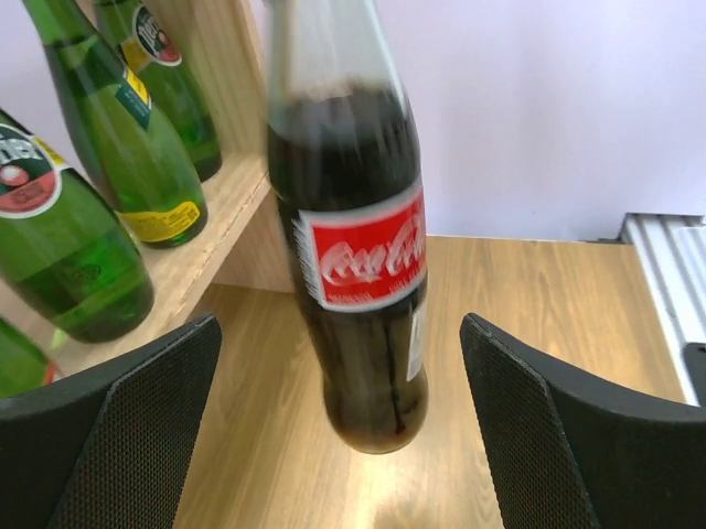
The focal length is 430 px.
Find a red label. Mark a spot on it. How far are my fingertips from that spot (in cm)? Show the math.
Where the fingertips would meet: pixel (337, 324), depth ≈ 14.9 cm
Red label: pixel (364, 256), depth ≈ 16.3 cm
Forward = object depth − fingertip depth = 16.3 − 14.9 = 1.4 cm
Right of the fingertips ≈ 1.0 cm
Down from the fingertips ≈ -2.4 cm
Straight-line distance = √(forward² + right² + down²) = √(1.4² + 1.0² + (-2.4)²) = 3.0 cm
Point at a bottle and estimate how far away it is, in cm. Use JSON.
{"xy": [342, 132], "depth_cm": 14.1}
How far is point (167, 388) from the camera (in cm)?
10.9
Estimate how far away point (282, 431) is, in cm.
44.7
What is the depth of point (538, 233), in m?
0.646
